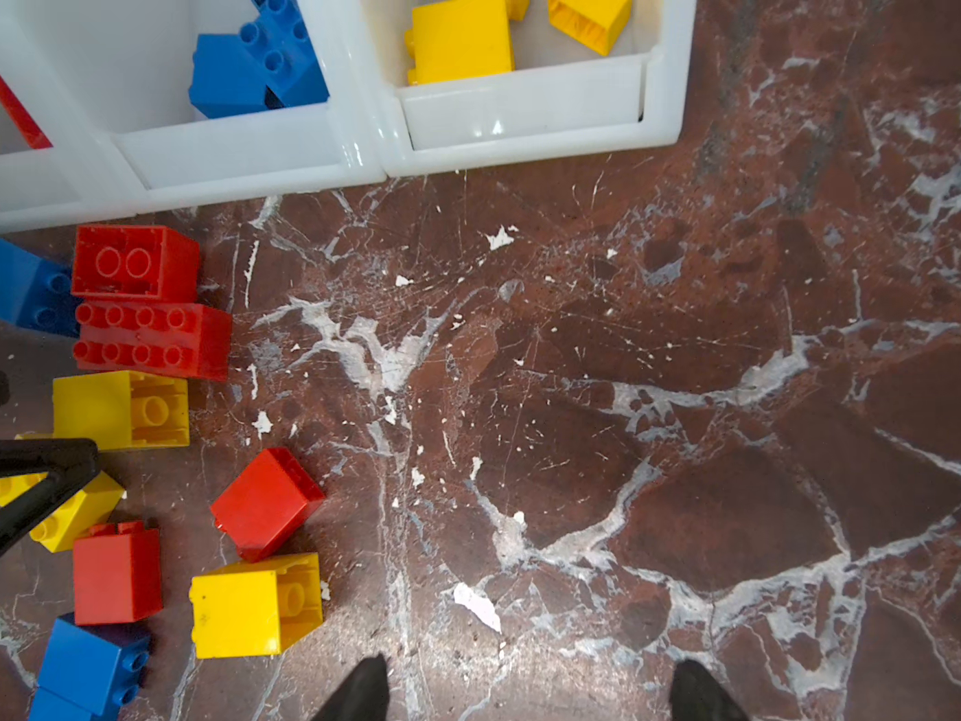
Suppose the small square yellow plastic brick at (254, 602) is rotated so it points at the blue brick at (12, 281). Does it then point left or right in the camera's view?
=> left
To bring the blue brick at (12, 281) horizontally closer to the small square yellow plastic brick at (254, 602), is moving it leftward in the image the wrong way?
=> yes
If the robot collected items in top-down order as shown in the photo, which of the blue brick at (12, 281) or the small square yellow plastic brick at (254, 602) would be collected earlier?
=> the blue brick
